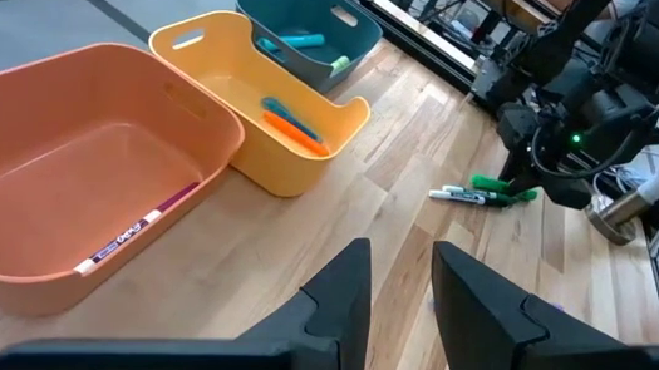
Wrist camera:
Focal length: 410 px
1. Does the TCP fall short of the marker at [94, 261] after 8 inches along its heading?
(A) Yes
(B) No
(B) No
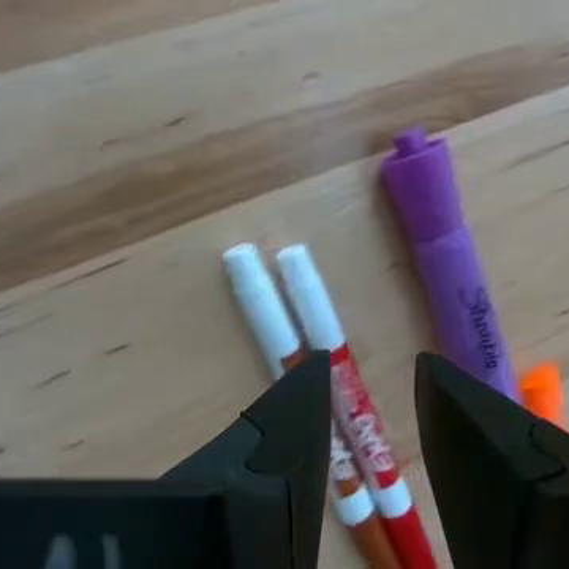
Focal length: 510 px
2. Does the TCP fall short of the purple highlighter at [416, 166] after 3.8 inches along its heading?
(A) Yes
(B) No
(B) No
